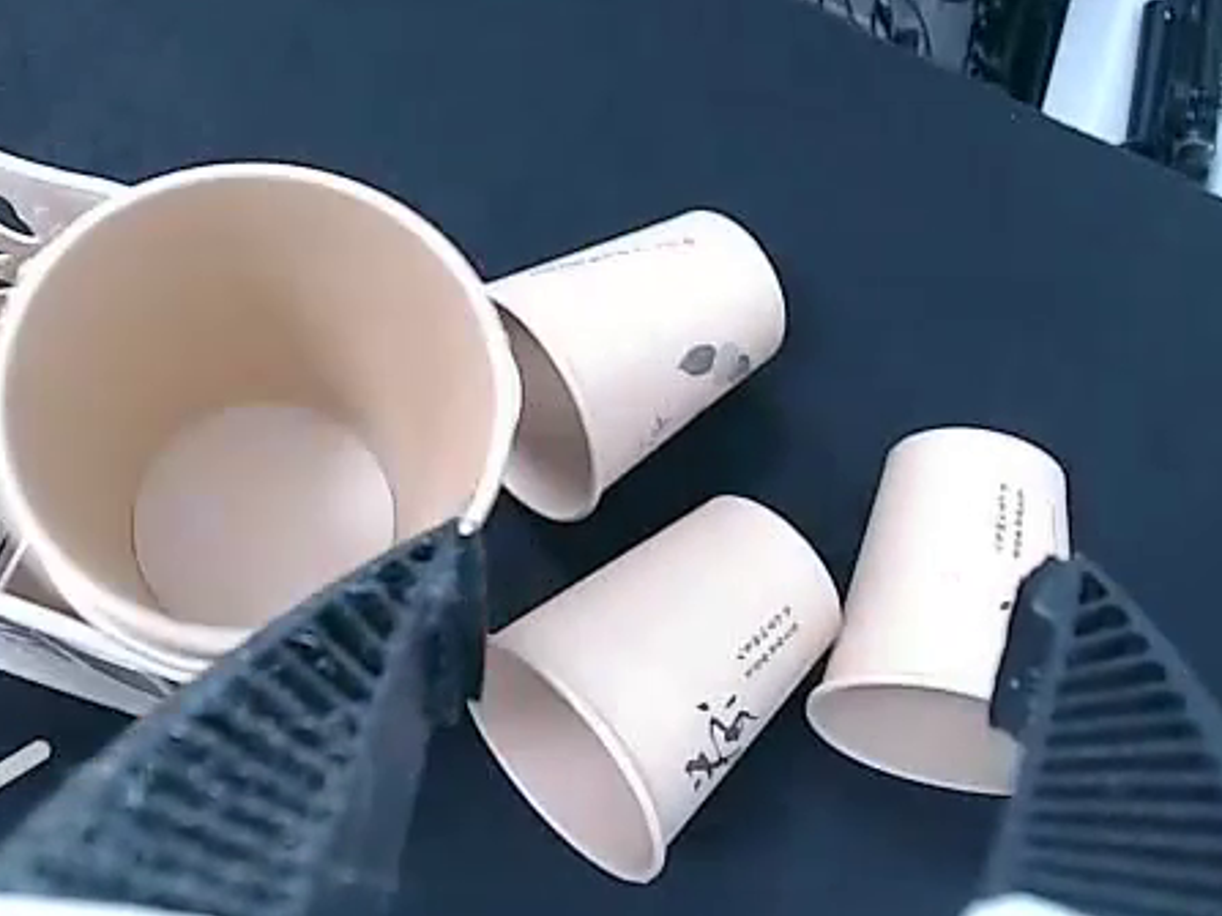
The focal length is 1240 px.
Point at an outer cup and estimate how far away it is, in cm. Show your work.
Pixel: (944, 594)
Opposite edges: (902, 775), (986, 430)
Apparent size = sqrt((986 - 902)^2 + (775 - 430)^2) = 355 px
Actual size ≈ 10.6 cm
Distance = focal length * actual size / apparent size = 1240 * 10.6 / 355 = 37.0 cm
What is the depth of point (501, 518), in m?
0.379
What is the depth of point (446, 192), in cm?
41.6
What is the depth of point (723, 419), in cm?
40.7
